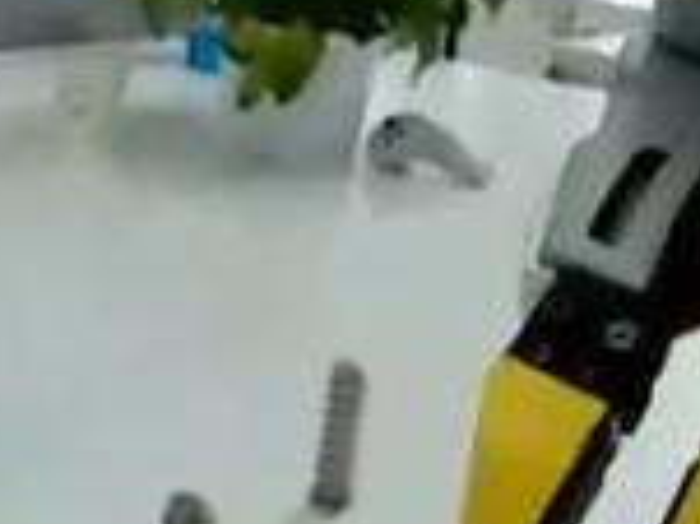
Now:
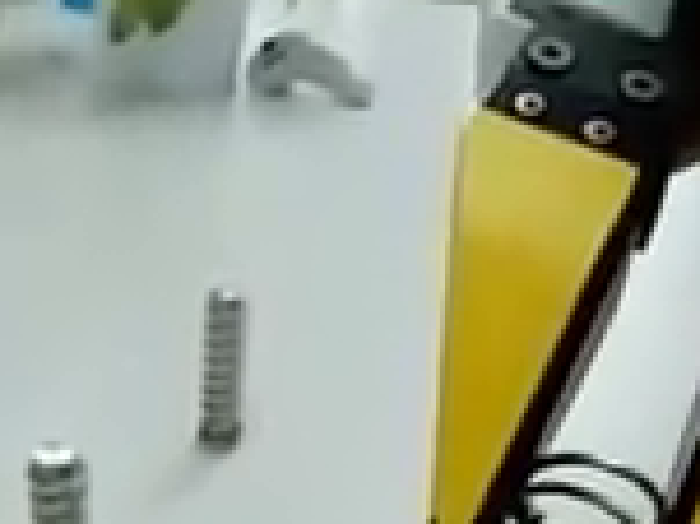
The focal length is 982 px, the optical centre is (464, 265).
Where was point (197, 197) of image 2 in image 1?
[314, 267]
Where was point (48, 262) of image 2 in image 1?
[169, 319]
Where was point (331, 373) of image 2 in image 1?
[436, 447]
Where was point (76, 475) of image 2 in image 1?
out of view
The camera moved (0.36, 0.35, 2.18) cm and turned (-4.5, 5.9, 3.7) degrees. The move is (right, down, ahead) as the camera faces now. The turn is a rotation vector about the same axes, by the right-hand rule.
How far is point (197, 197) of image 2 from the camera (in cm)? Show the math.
In image 1: (314, 267)
Lens distortion: too large to triangulate
Depth by eye ≈ 58.3 cm
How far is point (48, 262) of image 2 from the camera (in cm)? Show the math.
In image 1: (169, 319)
Lens distortion: too large to triangulate
Depth by eye ≈ 46.0 cm
